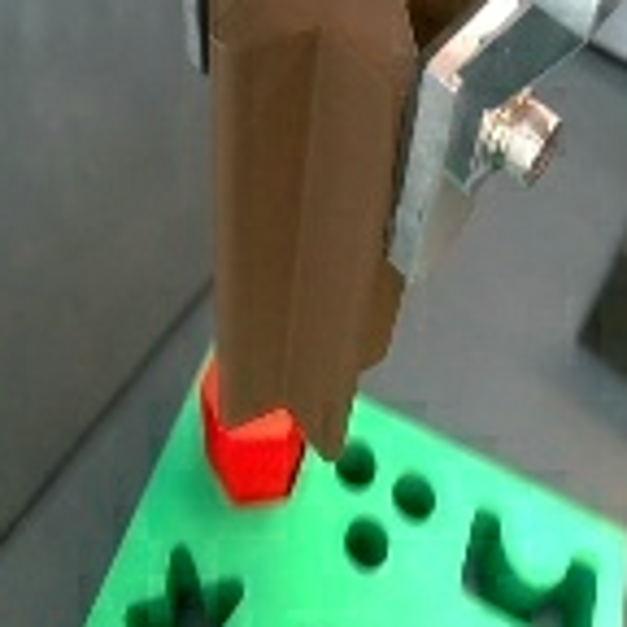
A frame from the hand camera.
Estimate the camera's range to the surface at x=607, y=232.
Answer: 20.2 inches.
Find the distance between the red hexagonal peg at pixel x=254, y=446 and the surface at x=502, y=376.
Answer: 8.1 inches.
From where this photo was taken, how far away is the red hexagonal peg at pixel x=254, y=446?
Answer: 12.2 inches.
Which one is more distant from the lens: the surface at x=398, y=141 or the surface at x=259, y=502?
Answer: The surface at x=259, y=502.
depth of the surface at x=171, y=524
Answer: 13.4 inches.
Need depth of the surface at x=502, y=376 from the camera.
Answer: 17.8 inches.
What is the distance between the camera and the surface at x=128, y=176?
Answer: 16.5 inches.
